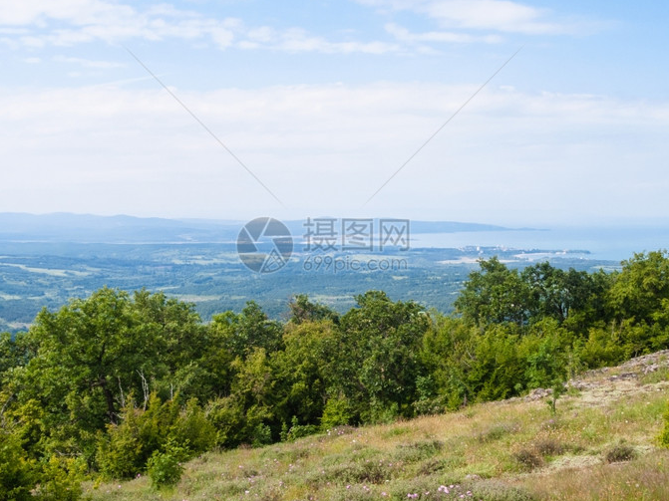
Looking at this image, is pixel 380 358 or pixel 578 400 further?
pixel 380 358

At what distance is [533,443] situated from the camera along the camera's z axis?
12.1 meters

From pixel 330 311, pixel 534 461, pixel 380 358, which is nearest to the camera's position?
pixel 534 461

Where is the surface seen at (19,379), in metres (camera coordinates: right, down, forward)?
(-14.89, 6.15, 26.19)

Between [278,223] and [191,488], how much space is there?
2982 cm

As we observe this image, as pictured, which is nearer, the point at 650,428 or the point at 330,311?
the point at 650,428

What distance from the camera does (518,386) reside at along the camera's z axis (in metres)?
24.7

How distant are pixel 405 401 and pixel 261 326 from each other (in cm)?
1206

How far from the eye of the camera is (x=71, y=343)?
2416 centimetres

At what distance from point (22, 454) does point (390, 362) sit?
22.0 m

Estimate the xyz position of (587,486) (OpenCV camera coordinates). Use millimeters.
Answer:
(3358, 3142, 7513)

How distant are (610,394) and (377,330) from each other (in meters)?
17.8

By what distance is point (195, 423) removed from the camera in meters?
17.3

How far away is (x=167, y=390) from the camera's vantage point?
86.3 ft

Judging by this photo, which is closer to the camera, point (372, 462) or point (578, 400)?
point (372, 462)

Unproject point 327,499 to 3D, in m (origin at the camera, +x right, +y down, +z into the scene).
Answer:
(-0.12, 4.17, 9.36)

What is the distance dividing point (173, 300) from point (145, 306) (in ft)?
6.66

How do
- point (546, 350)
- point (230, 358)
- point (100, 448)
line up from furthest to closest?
point (230, 358)
point (546, 350)
point (100, 448)

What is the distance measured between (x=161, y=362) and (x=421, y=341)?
1443 cm

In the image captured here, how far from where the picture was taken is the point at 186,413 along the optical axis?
57.3 ft

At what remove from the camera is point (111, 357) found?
980 inches

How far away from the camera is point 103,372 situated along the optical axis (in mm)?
24713

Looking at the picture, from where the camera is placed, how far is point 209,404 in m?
26.5
